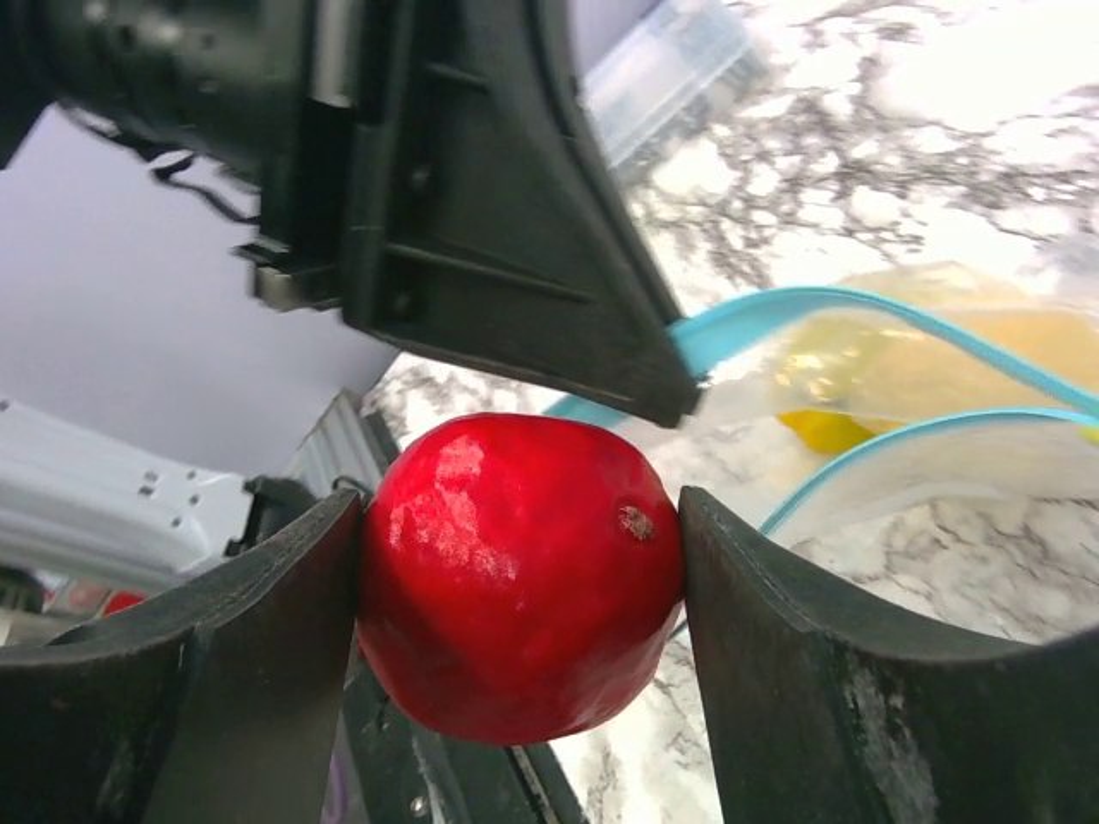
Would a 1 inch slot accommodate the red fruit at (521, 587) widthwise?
nope
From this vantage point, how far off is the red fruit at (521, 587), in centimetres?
approx. 11.7 centimetres
